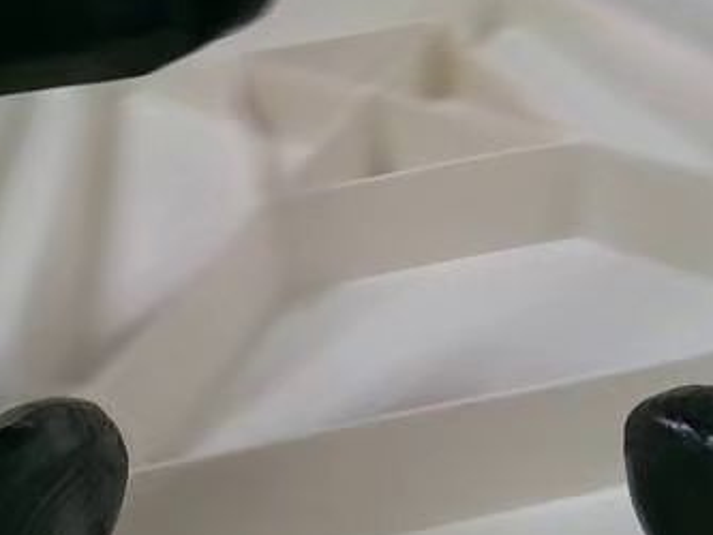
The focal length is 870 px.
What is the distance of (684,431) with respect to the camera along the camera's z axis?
3.62 inches

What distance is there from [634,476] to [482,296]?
12.4 cm

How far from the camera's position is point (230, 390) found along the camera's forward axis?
197 millimetres

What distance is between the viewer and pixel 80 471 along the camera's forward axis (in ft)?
0.277

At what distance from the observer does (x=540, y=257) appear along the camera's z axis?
0.783ft

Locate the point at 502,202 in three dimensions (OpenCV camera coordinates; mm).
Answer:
(40, -18, 249)

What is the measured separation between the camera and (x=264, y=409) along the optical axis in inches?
7.40

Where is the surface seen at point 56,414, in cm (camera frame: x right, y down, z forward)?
(-3.2, 1.5, 8.9)

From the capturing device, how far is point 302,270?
24.1 cm

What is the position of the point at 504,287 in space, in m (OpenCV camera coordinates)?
(0.038, 0.005, 0.226)

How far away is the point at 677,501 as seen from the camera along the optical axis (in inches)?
3.54

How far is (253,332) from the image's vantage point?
21.7 centimetres

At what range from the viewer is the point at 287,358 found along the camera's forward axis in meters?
0.207
